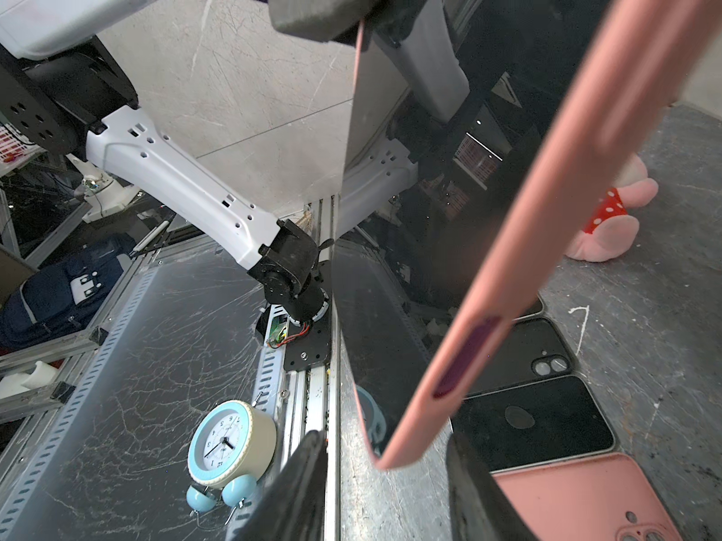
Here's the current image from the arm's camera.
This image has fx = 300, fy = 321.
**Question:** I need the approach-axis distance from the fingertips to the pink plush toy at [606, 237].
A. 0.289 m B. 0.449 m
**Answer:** A

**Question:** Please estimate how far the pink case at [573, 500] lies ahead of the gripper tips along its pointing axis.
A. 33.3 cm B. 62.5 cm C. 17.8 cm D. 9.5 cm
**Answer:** D

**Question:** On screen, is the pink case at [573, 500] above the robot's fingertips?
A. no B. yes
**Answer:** A

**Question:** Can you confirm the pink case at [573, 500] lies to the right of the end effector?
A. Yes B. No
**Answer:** A

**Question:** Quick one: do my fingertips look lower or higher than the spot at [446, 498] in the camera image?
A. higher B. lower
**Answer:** A

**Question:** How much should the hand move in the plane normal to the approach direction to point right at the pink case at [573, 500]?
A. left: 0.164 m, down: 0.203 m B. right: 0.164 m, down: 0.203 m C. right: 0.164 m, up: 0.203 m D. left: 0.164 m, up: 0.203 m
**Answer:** B

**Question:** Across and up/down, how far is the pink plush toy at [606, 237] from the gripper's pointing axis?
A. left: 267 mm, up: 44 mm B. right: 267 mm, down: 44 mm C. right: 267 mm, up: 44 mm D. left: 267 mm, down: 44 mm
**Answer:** B

